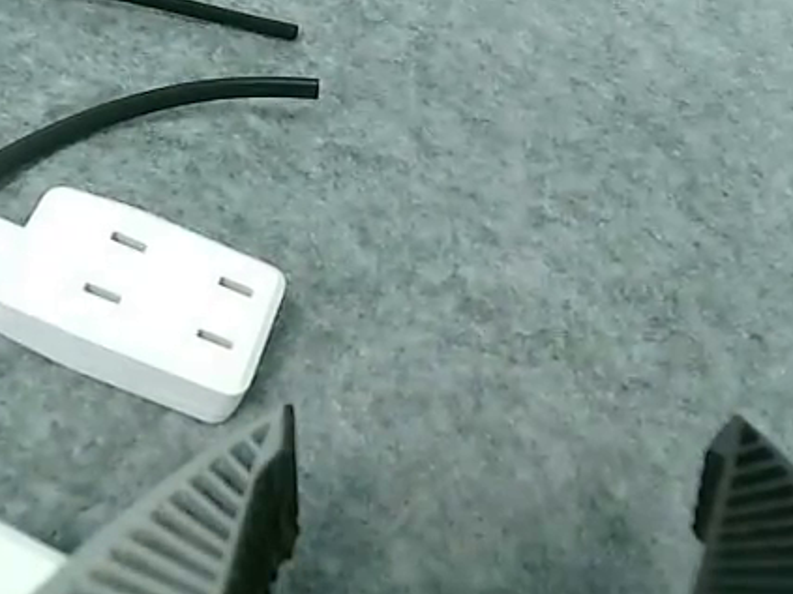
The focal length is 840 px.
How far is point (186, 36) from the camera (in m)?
0.22
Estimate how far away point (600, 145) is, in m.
0.25
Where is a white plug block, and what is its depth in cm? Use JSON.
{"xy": [122, 295], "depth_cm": 15.6}
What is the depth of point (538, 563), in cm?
18.0
